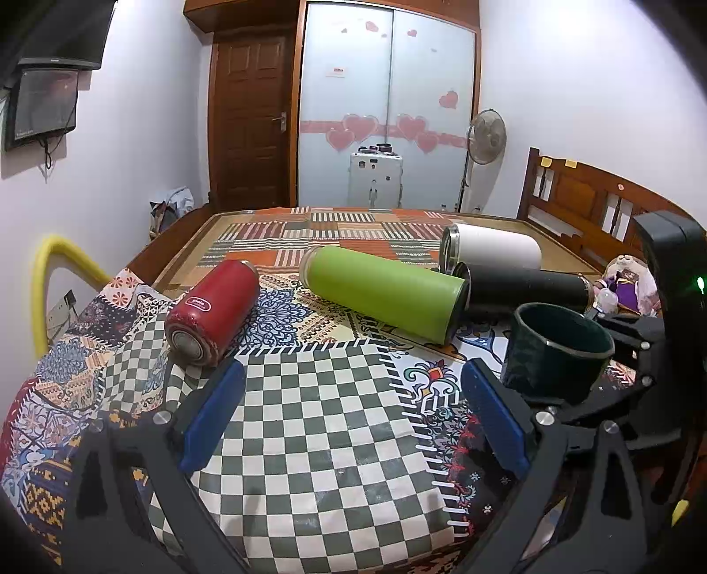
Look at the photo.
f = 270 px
Judging by eye, the green flask at pixel (x=384, y=291) is twenty-five centimetres from the camera.
The patchwork cloth at pixel (x=318, y=424) appears at a camera distance of seventeen centimetres.
From the viewpoint of this photo, the red flask at pixel (x=212, y=312) is twenty centimetres away.
In this image, the depth of the spot at pixel (x=464, y=270) is roughly twenty-seven centimetres.
The picture puts the spot at pixel (x=398, y=90) at a depth of one hundred seventy-three centimetres.
